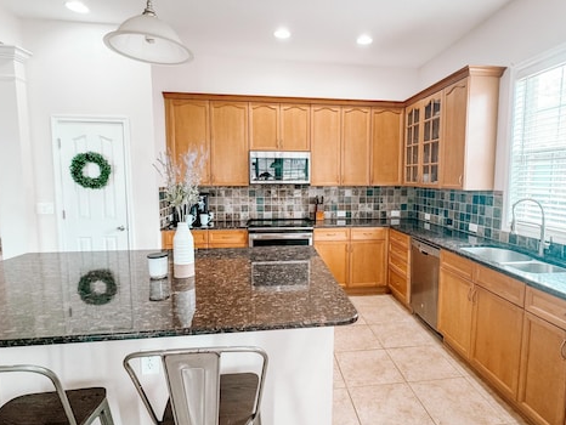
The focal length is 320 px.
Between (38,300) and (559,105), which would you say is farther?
(559,105)

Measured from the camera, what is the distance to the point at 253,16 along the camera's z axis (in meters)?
2.99

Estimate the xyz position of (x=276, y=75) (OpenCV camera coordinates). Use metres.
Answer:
(-0.06, -1.74, 4.09)

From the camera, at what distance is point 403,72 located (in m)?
4.19

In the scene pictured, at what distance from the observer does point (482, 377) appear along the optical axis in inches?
88.9

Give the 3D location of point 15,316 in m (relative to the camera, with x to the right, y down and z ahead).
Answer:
(-1.03, 0.40, 1.39)

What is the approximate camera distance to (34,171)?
3.47 m

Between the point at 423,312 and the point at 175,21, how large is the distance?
3.72 meters

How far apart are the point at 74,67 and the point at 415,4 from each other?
3278 mm

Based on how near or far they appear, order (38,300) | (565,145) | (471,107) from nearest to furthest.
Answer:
1. (38,300)
2. (565,145)
3. (471,107)

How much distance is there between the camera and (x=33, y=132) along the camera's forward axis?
136 inches

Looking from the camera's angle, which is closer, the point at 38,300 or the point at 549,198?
the point at 38,300

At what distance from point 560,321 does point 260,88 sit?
3729 millimetres

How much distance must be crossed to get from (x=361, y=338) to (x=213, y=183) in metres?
2.43

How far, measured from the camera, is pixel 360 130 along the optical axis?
13.4 feet

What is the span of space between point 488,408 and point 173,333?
210cm

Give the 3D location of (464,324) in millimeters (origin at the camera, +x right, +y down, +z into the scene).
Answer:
(1433, 876, 2431)

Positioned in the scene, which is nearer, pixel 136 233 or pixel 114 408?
pixel 114 408

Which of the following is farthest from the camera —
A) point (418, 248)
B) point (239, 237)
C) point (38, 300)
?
point (239, 237)

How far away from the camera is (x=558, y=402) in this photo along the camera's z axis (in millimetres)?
1598

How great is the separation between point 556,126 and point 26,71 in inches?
185

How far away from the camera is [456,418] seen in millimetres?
1962

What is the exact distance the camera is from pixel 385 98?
166 inches
